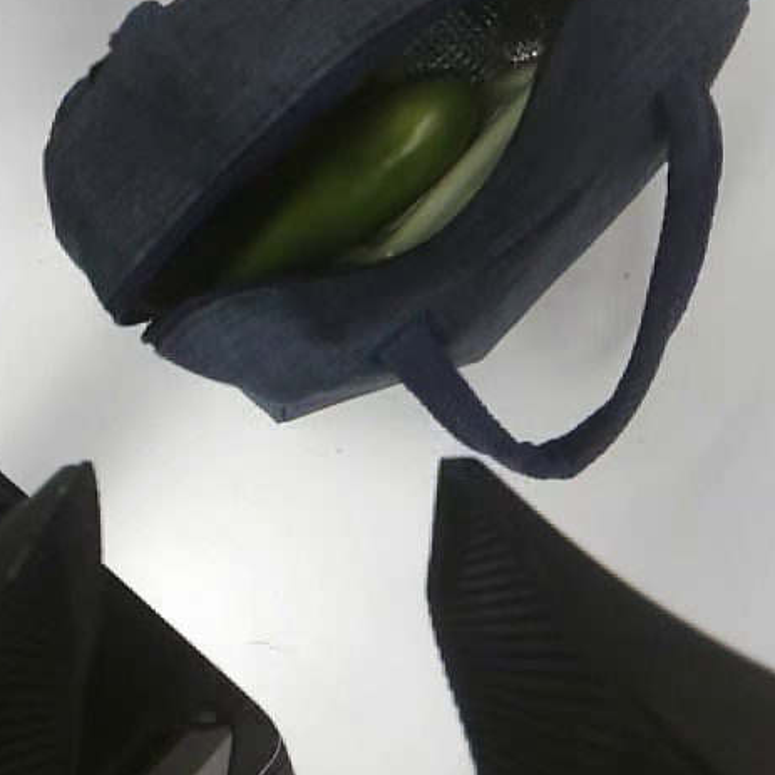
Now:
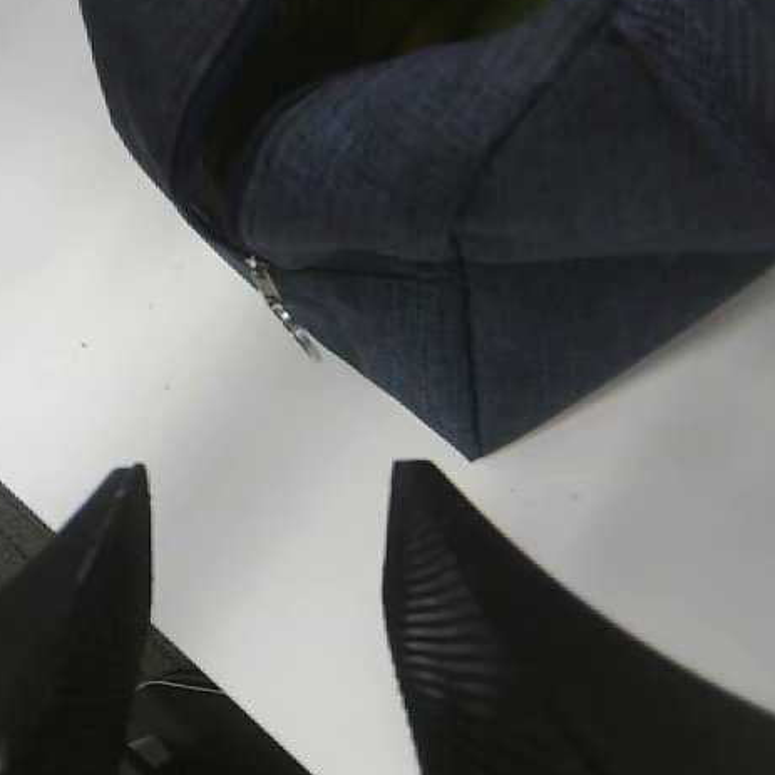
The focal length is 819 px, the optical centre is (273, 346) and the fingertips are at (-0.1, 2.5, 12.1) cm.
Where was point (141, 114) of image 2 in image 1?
[89, 267]
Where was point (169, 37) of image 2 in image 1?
[118, 233]
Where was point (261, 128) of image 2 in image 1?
[180, 311]
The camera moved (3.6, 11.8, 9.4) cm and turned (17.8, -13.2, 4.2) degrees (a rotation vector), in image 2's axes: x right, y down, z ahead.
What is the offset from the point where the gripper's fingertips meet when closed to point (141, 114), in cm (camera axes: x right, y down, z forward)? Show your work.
In image 1: (89, 267)
Lens distortion: small
Without the rotation = (89, 267) rotated by (-17.8, 13.2, -4.2) degrees = (284, 531)
Shift in y = 531 - 114 = 417 px
Pixels from centre = 531 - 346 = 185 px
Depth = (focal length × move down - pixels from centre × move ahead) / shift = (819 × 11.8 - 185 × 9.4) / 417 = (9664.2 - 1739) / 417 = 7925.2 / 417 = 19.0 cm
Right of the camera = (x - centre x) × depth / focal length = (141 - 273) × 19.0 / 819 = -3.1 cm
Down from the camera = (y - centre y) × depth / focal length = (114 - 346) × 19.0 / 819 = -5.4 cm
From the fingertips = (right, down, depth) - fingertips = (-3.1, -5.4, 19.0) - (-0.1, 2.5, 12.1) = (-3.0, -7.9, 6.9) cm
Would closing now pinch that exact spot? no
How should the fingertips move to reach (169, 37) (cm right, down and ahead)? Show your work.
In image 1: (118, 233)
Lens distortion: small
Without the rotation = (118, 233) rotated by (-17.8, 13.2, -4.2) degrees = (311, 495)
Shift in y = 495 - 37 = 458 px
Pixels from centre = 495 - 346 = 149 px
Depth = (focal length × move down - pixels from centre × move ahead) / shift = (819 × 11.8 - 149 × 9.4) / 458 = (9664.2 - 1400.6) / 458 = 8263.6 / 458 = 18.0 cm
Right of the camera = (x - centre x) × depth / focal length = (169 - 273) × 18.0 / 819 = -2.3 cm
Down from the camera = (y - centre y) × depth / focal length = (37 - 346) × 18.0 / 819 = -6.8 cm
From the fingertips = (right, down, depth) - fingertips = (-2.3, -6.8, 18.0) - (-0.1, 2.5, 12.1) = (-2.2, -9.3, 5.9) cm
Would closing now pinch that exact spot? no
